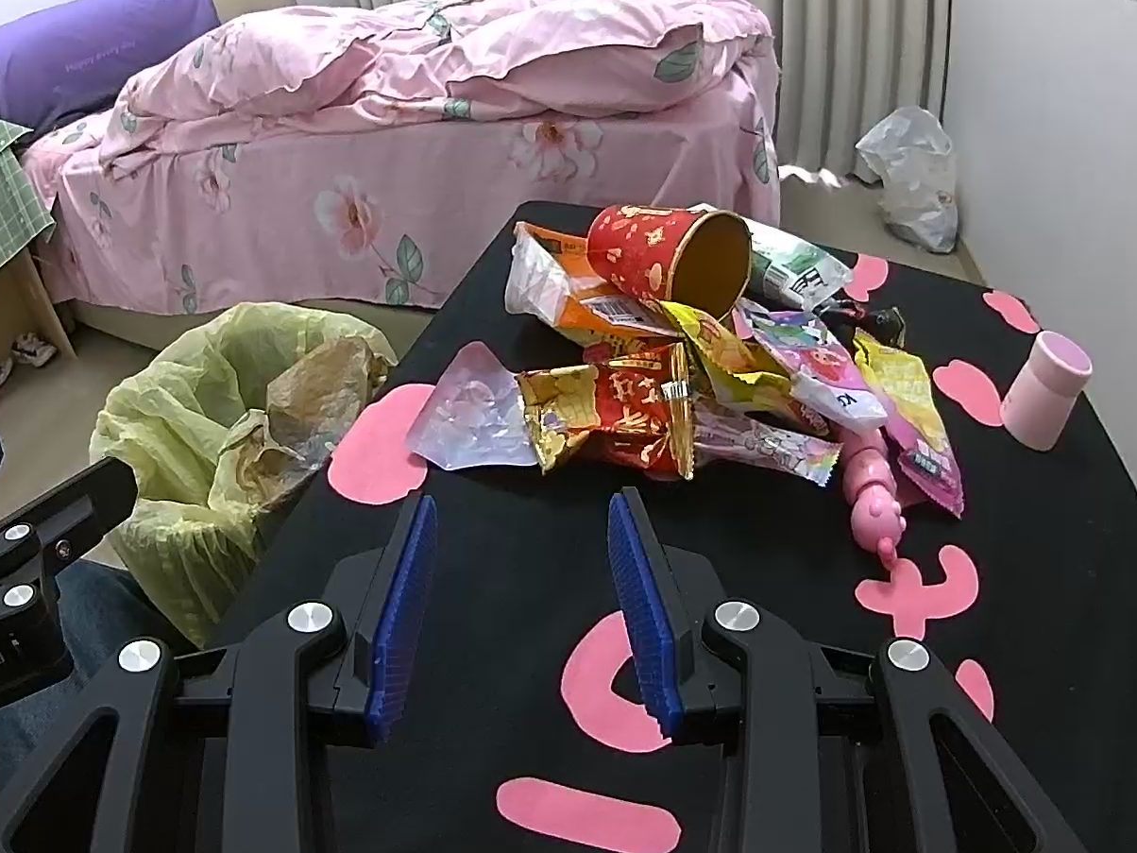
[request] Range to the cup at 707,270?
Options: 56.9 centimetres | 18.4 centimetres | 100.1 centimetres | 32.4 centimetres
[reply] 32.4 centimetres
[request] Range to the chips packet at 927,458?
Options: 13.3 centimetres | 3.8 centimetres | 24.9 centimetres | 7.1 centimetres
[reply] 24.9 centimetres
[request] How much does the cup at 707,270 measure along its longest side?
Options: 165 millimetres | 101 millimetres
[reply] 101 millimetres
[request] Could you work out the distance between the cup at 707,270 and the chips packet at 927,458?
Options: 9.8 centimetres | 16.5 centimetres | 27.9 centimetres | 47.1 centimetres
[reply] 16.5 centimetres
